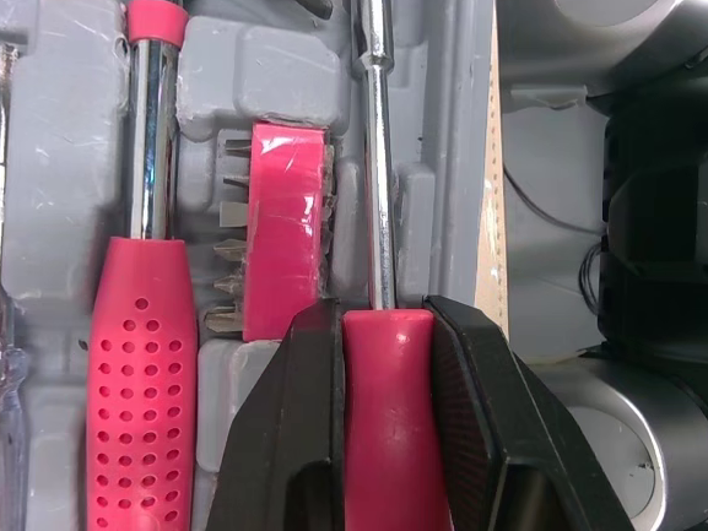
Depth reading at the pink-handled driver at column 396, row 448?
7.9 centimetres.
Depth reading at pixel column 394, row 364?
8.3 centimetres.
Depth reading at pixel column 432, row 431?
8.2 centimetres.
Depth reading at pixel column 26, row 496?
9.8 centimetres.
